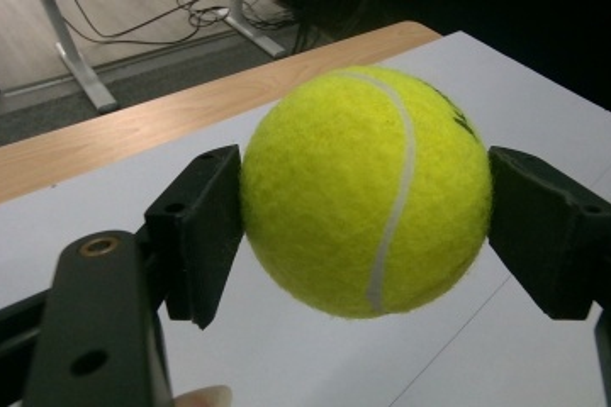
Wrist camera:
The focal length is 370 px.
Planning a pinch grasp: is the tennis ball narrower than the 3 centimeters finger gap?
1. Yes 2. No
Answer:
2
